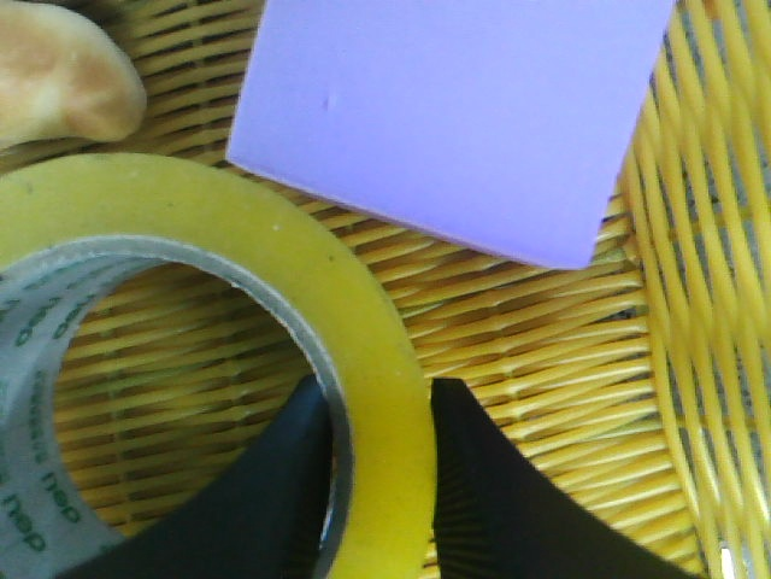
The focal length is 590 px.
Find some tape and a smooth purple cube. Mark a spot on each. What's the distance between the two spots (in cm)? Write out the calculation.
Tape: pixel (301, 302), depth ≈ 9.8 cm
Smooth purple cube: pixel (453, 115), depth ≈ 9.2 cm
Difference across the image ≈ 3.8 cm
Depth difference = 9.8 - 9.2 = 0.6 cm
Straight-line distance = sqrt(difference across the image^2 + depth difference^2) = sqrt(3.8^2 + 0.6^2) = 3.8 cm
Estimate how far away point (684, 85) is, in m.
0.130
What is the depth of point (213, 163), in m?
0.155
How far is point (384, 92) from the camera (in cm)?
9.4
